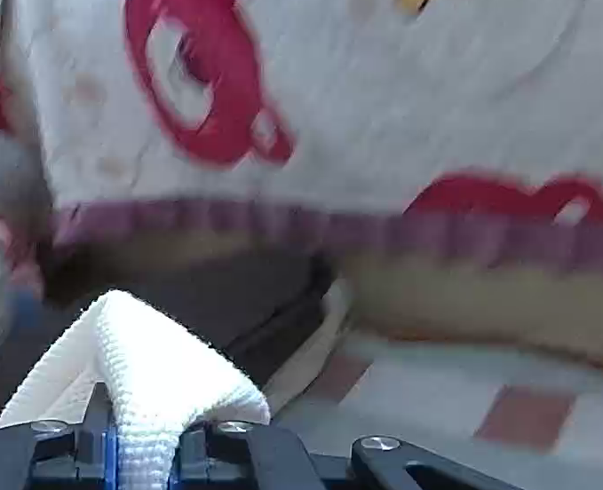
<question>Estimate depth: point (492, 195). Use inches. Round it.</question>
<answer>20 in</answer>
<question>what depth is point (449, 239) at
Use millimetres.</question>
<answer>560 mm</answer>
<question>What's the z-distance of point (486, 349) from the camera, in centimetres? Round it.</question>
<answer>59 cm</answer>
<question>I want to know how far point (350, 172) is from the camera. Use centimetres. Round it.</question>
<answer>59 cm</answer>
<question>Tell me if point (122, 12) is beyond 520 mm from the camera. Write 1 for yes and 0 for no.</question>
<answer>1</answer>
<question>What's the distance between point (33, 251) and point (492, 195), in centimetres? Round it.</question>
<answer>59 cm</answer>
